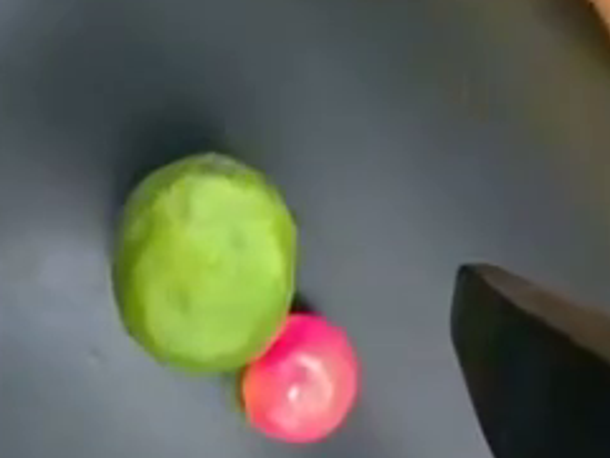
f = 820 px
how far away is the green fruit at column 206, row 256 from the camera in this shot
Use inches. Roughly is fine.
Somewhere near 7in.
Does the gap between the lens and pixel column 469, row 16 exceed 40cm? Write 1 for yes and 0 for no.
0
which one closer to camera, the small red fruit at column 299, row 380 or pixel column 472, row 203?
The small red fruit at column 299, row 380 is nearer.
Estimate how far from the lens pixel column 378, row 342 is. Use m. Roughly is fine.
0.24m.
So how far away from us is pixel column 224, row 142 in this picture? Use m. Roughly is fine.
Its depth is about 0.22m.
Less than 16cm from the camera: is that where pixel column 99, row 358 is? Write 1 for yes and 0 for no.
0
